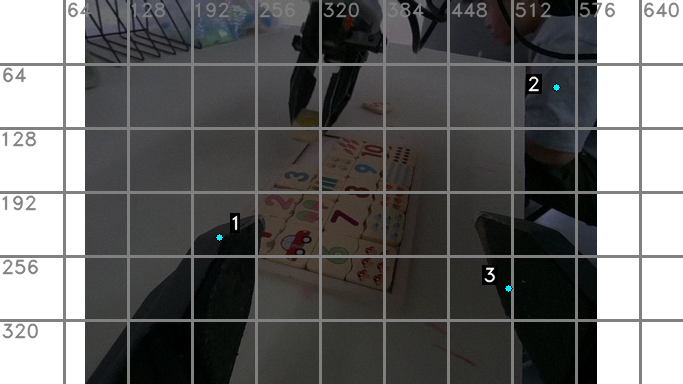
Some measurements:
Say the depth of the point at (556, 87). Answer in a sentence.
From the lens, the point at (556, 87) is about 68cm away.
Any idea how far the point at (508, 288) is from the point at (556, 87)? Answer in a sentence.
The segment joining the point at (508, 288) and the point at (556, 87) has a length of 78cm.
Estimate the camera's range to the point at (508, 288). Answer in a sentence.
The distance from the camera to the point at (508, 288) is 8cm.
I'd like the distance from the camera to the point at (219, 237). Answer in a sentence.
As far as I can tell, the point at (219, 237) is 7cm from the camera.
